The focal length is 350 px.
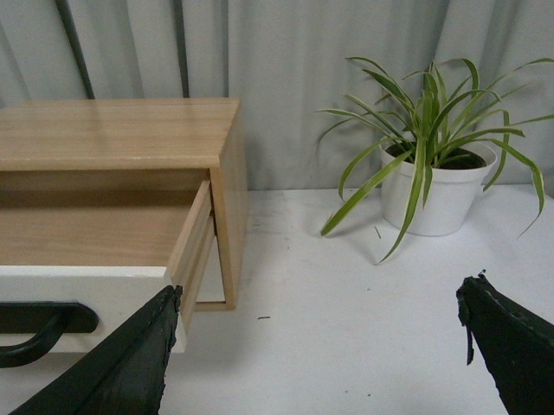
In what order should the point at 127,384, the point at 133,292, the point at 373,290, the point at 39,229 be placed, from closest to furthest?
1. the point at 127,384
2. the point at 133,292
3. the point at 39,229
4. the point at 373,290

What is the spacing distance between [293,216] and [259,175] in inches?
4.80

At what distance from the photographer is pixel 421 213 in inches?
21.43

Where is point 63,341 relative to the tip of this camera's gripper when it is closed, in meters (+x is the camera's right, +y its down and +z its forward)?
(-0.157, 0.068, 0.138)

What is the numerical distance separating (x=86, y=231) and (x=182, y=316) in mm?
195

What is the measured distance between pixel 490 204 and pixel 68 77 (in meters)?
0.789

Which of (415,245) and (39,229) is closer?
(39,229)

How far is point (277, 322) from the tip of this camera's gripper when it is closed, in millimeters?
344

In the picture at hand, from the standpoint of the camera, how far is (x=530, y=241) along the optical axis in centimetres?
55.6

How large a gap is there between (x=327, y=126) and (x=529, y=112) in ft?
1.149

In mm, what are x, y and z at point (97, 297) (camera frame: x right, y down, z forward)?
(-116, 56, 221)

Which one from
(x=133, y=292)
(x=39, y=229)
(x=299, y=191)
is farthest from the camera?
(x=299, y=191)

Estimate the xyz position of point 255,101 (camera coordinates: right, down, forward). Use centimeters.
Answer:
(-3.8, -19.4, 60.5)

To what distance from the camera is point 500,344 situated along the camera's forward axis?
3.27 inches

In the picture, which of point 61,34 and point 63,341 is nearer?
point 63,341

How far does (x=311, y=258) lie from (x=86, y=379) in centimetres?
47.3

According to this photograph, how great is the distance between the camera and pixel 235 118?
18.05 inches

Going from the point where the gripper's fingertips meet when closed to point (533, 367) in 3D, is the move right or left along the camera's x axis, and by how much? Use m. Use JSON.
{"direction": "right", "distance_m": 0.048}

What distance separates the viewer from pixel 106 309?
0.226 meters

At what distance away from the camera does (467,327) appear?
0.098m

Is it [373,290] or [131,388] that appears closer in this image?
[131,388]

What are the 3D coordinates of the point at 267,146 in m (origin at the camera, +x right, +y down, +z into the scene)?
(-0.019, -0.124, 0.655)

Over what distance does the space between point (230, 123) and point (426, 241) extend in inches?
14.34

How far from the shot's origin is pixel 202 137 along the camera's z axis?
0.377 metres

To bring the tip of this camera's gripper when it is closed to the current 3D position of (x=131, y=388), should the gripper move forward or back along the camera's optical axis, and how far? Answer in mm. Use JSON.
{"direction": "back", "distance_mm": 25}

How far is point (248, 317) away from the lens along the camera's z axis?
0.431 m

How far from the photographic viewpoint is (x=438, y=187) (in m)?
0.508
